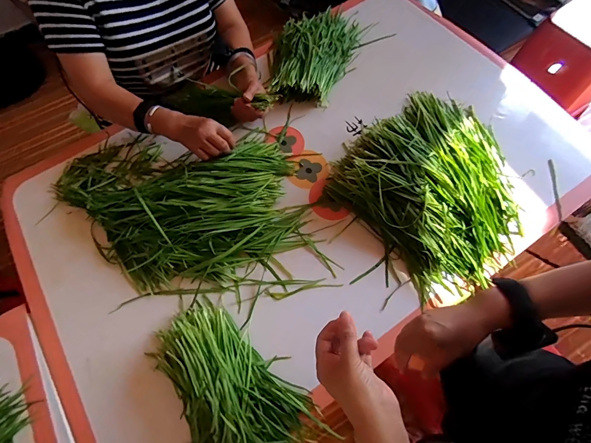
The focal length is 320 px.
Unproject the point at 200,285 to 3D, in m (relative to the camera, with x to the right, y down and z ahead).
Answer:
(-0.188, 0.128, 0.636)

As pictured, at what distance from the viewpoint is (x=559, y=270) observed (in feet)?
1.331

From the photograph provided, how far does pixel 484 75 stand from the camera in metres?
0.832

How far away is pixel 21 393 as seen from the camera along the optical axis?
1.902ft

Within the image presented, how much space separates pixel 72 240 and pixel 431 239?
2.449 ft

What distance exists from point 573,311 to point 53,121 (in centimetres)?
246.4

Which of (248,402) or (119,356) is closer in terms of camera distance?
(248,402)

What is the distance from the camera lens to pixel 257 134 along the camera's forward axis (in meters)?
0.787

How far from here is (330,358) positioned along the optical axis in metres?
0.365

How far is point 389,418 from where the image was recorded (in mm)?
305

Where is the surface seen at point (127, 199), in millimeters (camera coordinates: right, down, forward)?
(-346, -45, 663)

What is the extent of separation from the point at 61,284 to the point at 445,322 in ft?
2.354

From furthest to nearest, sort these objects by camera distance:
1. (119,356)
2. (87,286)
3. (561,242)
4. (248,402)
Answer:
(561,242), (87,286), (119,356), (248,402)

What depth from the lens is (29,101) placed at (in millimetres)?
1977

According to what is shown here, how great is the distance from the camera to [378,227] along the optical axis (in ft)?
2.153

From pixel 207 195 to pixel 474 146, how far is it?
57.3 cm

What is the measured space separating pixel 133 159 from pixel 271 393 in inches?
23.98

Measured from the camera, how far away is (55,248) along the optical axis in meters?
0.696

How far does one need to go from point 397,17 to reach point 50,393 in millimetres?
1198

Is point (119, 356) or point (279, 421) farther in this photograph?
point (119, 356)

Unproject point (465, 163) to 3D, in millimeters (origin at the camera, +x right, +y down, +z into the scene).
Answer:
(339, -115, 640)

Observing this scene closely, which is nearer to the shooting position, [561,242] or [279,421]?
[279,421]

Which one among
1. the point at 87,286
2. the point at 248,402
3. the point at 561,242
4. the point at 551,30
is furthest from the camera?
the point at 551,30
